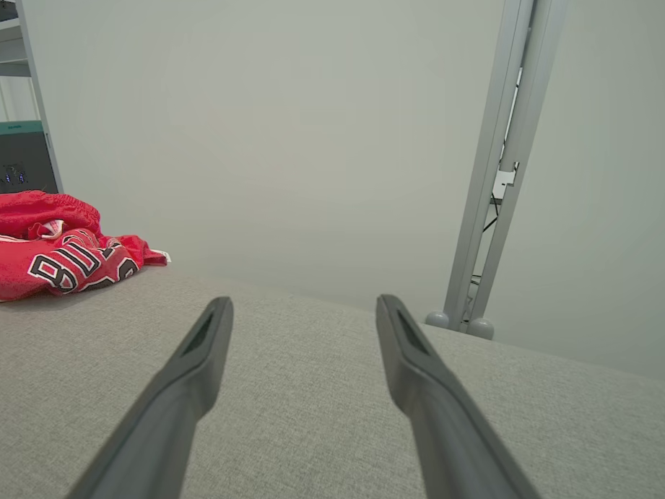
1. How far is the garment at pixel (10, 257) from where the picture was taken? Report lengths in millimeters. Tell me briefly.
The camera is separated from the garment at pixel (10, 257) by 312 mm.
2. How far is point (347, 227) from where the picture was taken? Report lengths in millimeters. Tell me briefly.
The camera is separated from point (347, 227) by 633 mm.
3. How far is point (270, 185) from where the picture was taken? Report lengths in millimeters. Tell me briefly.
The camera is separated from point (270, 185) by 656 mm.
4. How far is point (247, 104) from where the picture was taken? Report lengths in millimeters. Tell me briefly.
The camera is separated from point (247, 104) by 616 mm.
5. How far is point (642, 446) from where the picture was taken? Report lengths in millimeters. Tell me briefly.
The camera is separated from point (642, 446) by 238 mm.
